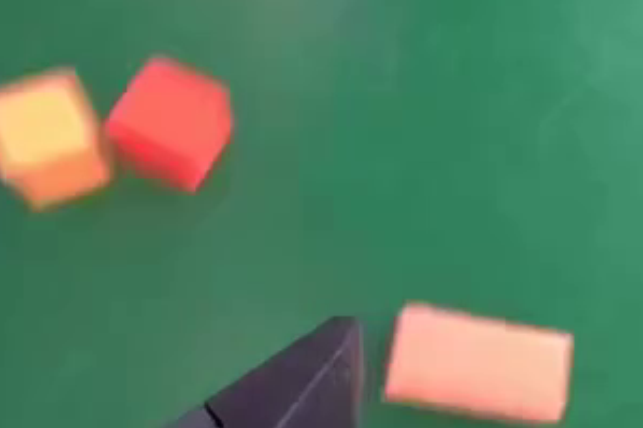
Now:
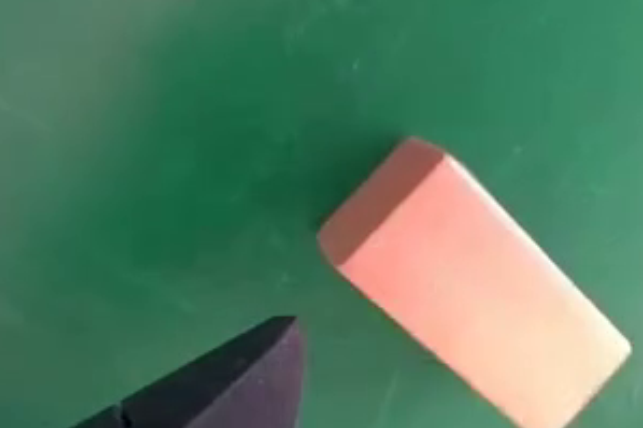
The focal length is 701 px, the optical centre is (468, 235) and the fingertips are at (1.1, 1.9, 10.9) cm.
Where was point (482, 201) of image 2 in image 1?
[440, 314]
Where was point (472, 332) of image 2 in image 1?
[470, 383]
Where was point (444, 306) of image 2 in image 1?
[448, 378]
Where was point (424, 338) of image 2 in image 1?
[443, 401]
